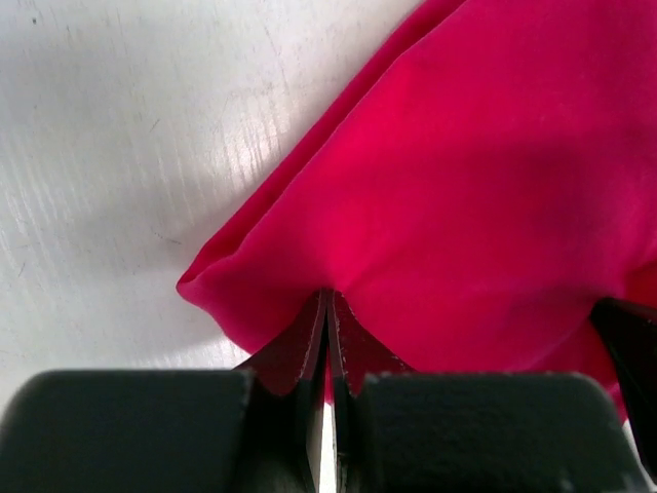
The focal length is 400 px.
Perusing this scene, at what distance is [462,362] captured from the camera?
0.577ft

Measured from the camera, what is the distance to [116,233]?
0.462ft

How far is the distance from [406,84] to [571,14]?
0.249 ft

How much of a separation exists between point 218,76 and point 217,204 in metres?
0.045

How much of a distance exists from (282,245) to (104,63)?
83 mm

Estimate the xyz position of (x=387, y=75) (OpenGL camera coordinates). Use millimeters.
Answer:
(23, 66, -145)

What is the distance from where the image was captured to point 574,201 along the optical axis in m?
0.174

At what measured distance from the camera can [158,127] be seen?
137 mm

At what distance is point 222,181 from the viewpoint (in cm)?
14.8

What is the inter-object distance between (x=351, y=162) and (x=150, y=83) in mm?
74

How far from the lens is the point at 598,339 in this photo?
0.624ft

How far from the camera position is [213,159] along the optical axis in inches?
5.71

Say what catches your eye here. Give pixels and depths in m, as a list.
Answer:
- pink cloth (493, 175): 0.167 m

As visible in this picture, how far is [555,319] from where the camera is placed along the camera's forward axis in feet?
0.605

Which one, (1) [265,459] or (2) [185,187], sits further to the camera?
(2) [185,187]

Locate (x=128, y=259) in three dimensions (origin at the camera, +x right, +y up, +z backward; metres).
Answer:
(-0.071, -0.001, -0.144)

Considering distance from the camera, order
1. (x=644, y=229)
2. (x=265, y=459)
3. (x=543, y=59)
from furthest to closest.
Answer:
(x=644, y=229), (x=543, y=59), (x=265, y=459)
